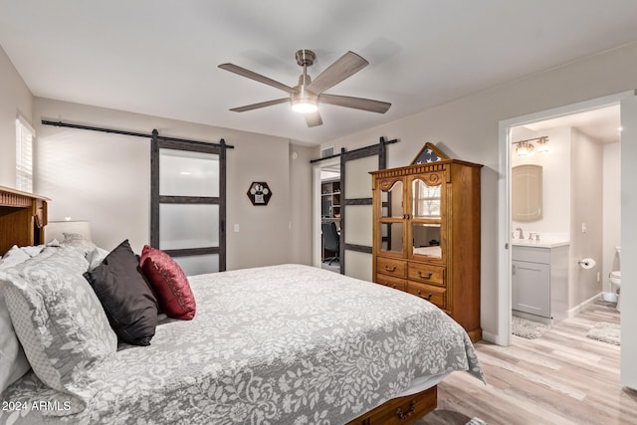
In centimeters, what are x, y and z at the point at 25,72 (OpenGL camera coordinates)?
(-259, 124, -270)

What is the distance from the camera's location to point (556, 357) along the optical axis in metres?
2.76

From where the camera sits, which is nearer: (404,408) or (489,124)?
(404,408)

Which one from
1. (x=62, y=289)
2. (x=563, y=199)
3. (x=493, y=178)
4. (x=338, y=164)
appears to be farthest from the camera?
(x=338, y=164)

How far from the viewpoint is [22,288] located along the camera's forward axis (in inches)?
37.0

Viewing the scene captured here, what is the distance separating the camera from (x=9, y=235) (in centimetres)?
196

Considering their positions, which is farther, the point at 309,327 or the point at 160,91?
the point at 160,91

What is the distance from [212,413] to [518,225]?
15.5ft

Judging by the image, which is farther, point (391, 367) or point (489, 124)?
point (489, 124)

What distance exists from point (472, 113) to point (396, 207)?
1255 mm

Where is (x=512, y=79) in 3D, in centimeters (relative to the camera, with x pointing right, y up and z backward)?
(179, 123, -283)

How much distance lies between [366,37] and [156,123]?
2999mm

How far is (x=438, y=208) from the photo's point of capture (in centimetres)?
308

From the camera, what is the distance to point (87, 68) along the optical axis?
8.57 feet

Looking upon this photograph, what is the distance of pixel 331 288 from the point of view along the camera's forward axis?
2229 mm

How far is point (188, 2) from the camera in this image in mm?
1788

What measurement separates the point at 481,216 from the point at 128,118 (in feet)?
13.9

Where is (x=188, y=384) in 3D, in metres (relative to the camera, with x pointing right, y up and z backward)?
(-0.46, -0.61, -1.08)

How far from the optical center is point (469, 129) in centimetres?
327

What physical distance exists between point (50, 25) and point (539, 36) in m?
3.32

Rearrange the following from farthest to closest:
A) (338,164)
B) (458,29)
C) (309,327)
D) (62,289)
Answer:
(338,164)
(458,29)
(309,327)
(62,289)

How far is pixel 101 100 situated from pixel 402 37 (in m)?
3.21

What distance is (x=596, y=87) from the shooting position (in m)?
2.39
